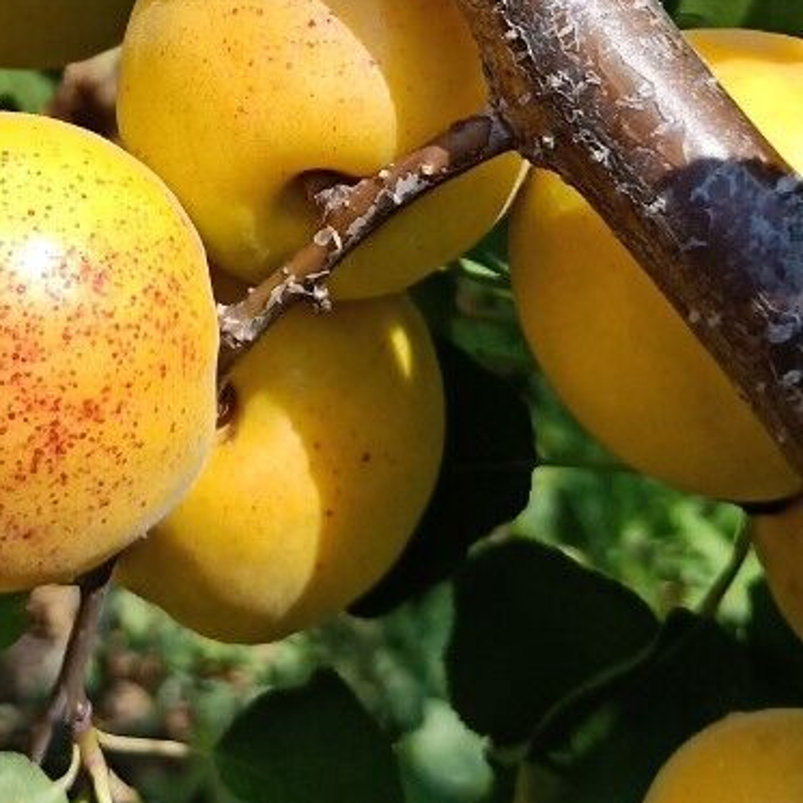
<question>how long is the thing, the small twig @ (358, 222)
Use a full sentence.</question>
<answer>The maximum extent of the small twig @ (358, 222) is roughly 32 millimeters.</answer>
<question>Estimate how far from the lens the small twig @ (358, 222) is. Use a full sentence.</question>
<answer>The camera's distance to the small twig @ (358, 222) comes out to 317 millimeters.</answer>
